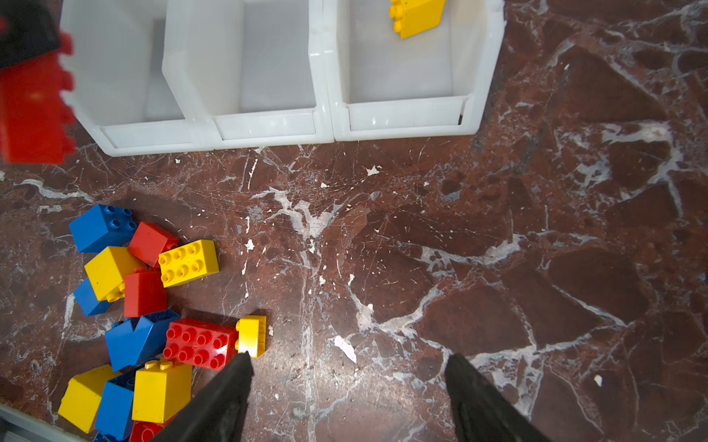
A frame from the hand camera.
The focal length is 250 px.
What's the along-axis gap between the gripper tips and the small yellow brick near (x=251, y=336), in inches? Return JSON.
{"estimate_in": 3.9}

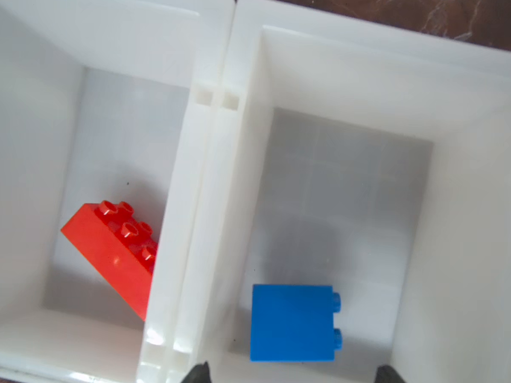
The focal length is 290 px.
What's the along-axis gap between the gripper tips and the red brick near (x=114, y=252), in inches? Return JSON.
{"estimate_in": 2.6}

